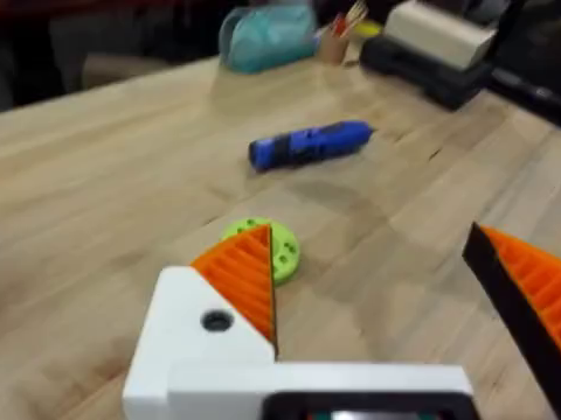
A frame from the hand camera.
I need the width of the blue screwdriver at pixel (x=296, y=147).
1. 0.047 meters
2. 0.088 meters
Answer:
1
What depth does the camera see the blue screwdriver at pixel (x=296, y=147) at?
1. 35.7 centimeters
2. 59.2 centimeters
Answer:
2
